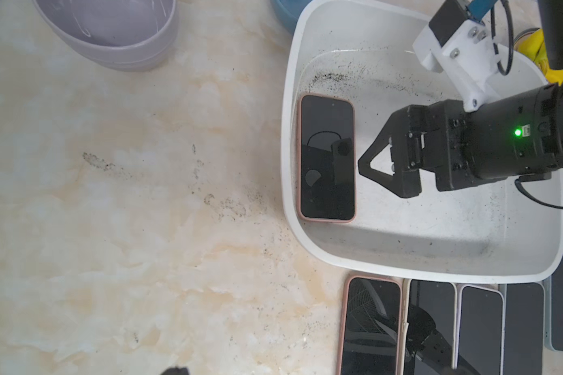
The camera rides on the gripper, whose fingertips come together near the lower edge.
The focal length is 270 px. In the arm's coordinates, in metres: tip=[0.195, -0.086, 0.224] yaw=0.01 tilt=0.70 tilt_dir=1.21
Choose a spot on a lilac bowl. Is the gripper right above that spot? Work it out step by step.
Lilac bowl: at (107, 7)
Spot straight below the gripper: (249, 301)
Error right in the image: about -0.160 m
Error up in the image: about 0.295 m
Image right, in the arm's axes = (cos(yaw), sin(yaw)) = (cos(0.01), sin(0.01)) = (1.000, 0.010)
Image up, in the arm's axes = (-sin(yaw), cos(yaw)) = (-0.010, 1.000)
Move = error right * image right + error up * image up = -0.160 * (1.000, 0.010) + 0.295 * (-0.010, 1.000) = (-0.163, 0.293) m
Goal = tip + move = (0.195, -0.086) + (-0.163, 0.293) = (0.032, 0.207) m
Distance to move = sqrt((-0.163)^2 + 0.293^2) = 0.335 m
Lined up (within 0.02 m)? 0.335 >= 0.02, so no
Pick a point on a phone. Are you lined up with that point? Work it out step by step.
Phone: at (326, 115)
Spot straight below the gripper: (249, 301)
Error right in the image: about 0.085 m
Error up in the image: about 0.205 m
Image right, in the arm's axes = (cos(yaw), sin(yaw)) = (cos(0.01), sin(0.01)) = (1.000, 0.010)
Image up, in the arm's axes = (-sin(yaw), cos(yaw)) = (-0.010, 1.000)
Move = error right * image right + error up * image up = 0.085 * (1.000, 0.010) + 0.205 * (-0.010, 1.000) = (0.083, 0.206) m
Goal = tip + move = (0.195, -0.086) + (0.083, 0.206) = (0.278, 0.120) m
Distance to move = sqrt(0.083^2 + 0.206^2) = 0.222 m
Lined up (within 0.02 m)? 0.222 >= 0.02, so no
